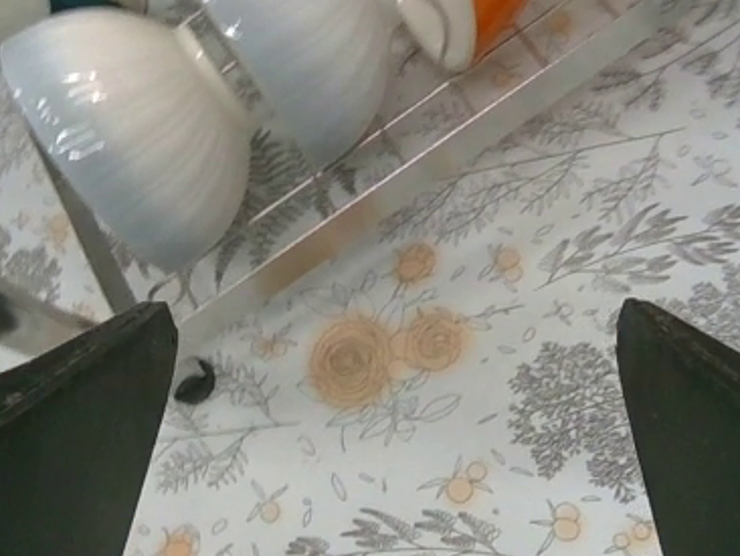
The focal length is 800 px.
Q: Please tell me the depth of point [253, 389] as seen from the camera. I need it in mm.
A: 394 mm
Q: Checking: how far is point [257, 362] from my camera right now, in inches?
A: 15.6 in
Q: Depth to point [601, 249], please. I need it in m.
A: 0.362 m
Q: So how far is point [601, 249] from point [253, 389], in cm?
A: 17.9 cm
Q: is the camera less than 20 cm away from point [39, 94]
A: nope
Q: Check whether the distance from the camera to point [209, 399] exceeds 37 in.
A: nope
